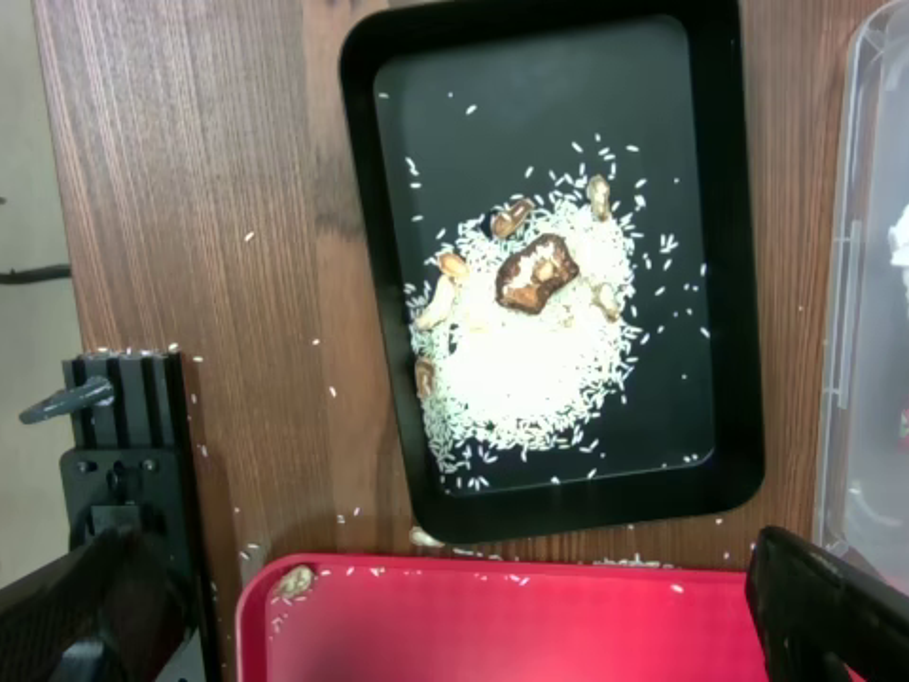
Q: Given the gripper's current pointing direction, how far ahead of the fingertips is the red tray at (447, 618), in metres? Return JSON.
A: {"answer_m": 0.194}
